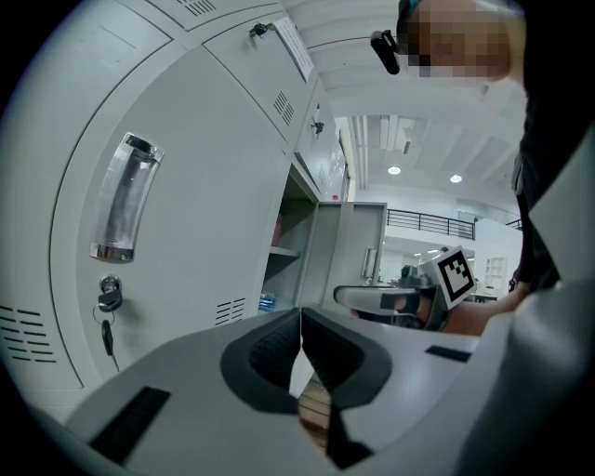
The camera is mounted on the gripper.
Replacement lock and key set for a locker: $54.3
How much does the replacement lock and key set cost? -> The replacement lock and key set costs $54.3.
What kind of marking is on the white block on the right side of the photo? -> A black-and-white square fiducial code
Please compare the open door located at x=359, y=251 and point x=202, y=170 and say which is nearer to the camera. -> In the comparison between the open door located at x=359, y=251 and point x=202, y=170, the closer to the camera is point x=202, y=170.
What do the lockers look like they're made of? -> Painted metal
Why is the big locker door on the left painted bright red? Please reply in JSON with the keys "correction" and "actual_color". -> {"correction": "The locker door on the left is not bright red.", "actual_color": "light grey"}
